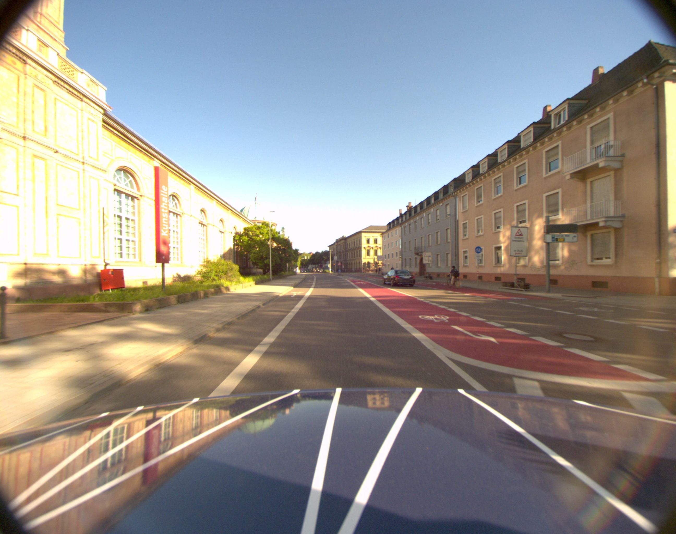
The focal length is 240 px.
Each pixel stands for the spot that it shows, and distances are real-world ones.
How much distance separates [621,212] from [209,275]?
26.8 meters

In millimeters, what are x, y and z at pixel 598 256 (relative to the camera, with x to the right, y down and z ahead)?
(16201, -846, 14861)

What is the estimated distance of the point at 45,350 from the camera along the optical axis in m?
4.80

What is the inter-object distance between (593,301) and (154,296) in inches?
779

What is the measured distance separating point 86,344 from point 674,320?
15.8 metres

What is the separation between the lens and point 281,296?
47.1 ft

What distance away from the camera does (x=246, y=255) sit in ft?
132

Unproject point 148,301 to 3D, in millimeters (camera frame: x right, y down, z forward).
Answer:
(-6954, 1165, 8624)

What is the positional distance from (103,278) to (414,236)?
1702 inches

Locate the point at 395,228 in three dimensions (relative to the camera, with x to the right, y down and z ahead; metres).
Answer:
(13.46, -9.92, 56.99)

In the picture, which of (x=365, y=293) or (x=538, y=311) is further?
(x=365, y=293)

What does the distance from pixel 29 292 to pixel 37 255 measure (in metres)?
1.51

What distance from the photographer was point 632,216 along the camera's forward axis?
1306 cm

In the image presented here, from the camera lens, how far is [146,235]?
16132 millimetres

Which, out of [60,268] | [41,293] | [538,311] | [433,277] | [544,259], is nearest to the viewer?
[538,311]

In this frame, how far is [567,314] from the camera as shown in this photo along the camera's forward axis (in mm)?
7905

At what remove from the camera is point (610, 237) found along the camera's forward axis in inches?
553

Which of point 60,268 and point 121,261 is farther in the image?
point 121,261

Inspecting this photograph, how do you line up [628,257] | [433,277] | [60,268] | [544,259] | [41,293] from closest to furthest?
[41,293] < [60,268] < [628,257] < [544,259] < [433,277]

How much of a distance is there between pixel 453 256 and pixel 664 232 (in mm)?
19779

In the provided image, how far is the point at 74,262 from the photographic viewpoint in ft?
34.9

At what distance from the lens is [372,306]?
1000 cm

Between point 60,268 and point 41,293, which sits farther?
point 60,268
